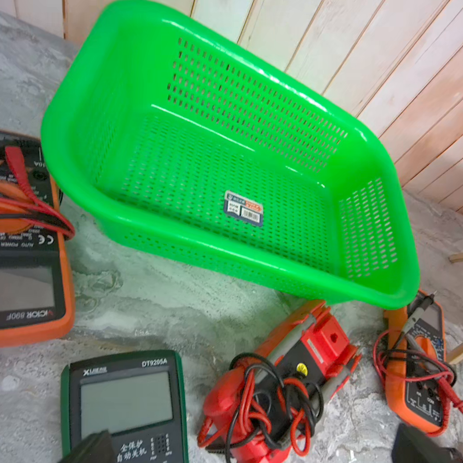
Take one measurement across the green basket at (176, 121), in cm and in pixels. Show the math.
Physical size ≈ 36.4 cm
Opposite edges: (64, 79), (419, 282)
Size in pixels = √((419 - 64)² + (282 - 79)²) = 409 px
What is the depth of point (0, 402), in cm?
20.9
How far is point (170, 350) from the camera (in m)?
0.25
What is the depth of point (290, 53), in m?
0.41
